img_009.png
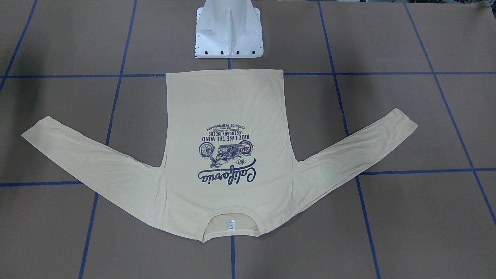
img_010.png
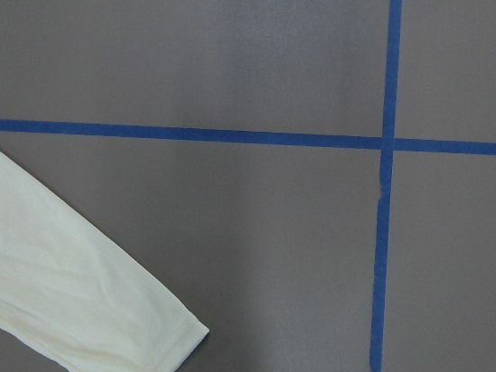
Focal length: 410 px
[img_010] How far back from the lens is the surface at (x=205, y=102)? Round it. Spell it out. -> thirty-four centimetres
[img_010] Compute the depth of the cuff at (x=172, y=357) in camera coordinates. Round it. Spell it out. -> thirty-four centimetres
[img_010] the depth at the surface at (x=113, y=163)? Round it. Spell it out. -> thirty-five centimetres
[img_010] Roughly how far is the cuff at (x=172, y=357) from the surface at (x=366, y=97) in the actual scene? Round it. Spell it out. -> twenty-six centimetres
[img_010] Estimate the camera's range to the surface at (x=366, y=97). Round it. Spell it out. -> thirty-four centimetres
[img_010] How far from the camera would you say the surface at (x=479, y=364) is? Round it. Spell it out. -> thirty-three centimetres
